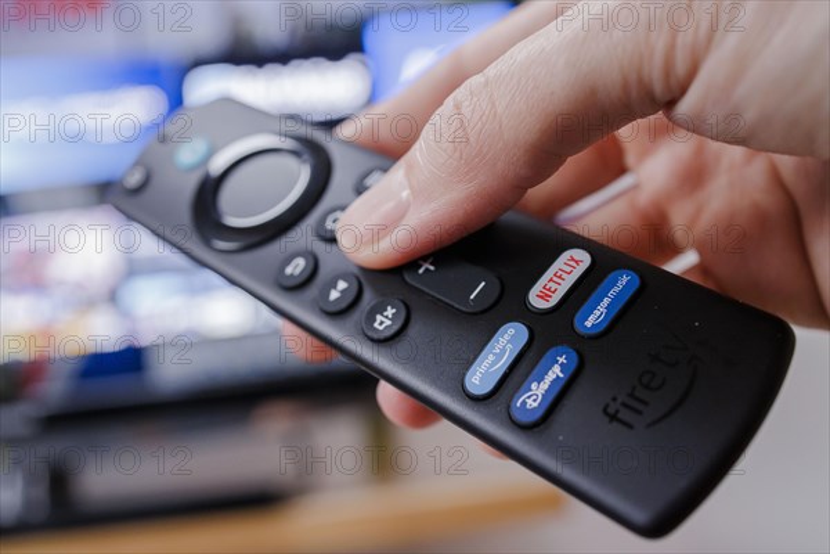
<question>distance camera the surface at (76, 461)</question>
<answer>approx. 39.3 cm</answer>
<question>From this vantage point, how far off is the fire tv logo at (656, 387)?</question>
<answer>approx. 22.6 cm</answer>
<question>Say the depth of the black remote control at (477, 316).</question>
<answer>approx. 24.4 cm</answer>
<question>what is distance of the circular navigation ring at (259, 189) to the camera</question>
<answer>approx. 28.3 cm</answer>
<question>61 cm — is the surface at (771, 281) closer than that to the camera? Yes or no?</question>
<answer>yes</answer>
